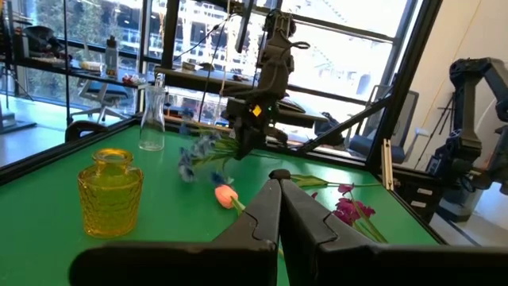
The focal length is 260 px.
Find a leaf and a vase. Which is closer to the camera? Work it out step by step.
Leaf: pixel (305, 181), depth ≈ 60.9 cm
Vase: pixel (109, 181), depth ≈ 30.1 cm
Compare the depths: 30.1 < 60.9
Answer: vase
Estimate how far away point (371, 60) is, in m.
3.506
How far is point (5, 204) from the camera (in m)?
0.339
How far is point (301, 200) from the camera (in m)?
0.081
